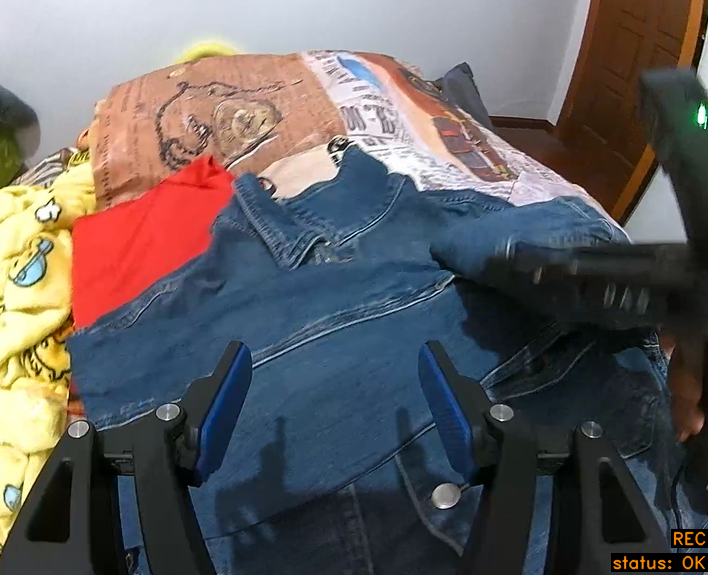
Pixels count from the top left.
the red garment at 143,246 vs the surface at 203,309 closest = The surface at 203,309
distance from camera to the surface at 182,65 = 47.3 centimeters
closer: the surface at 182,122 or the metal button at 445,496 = The metal button at 445,496
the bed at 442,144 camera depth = 50.0 centimeters
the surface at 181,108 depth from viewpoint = 41.0 centimeters
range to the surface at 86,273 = 26.3 centimeters
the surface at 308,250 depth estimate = 26.6 centimeters
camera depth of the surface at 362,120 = 44.4 centimeters
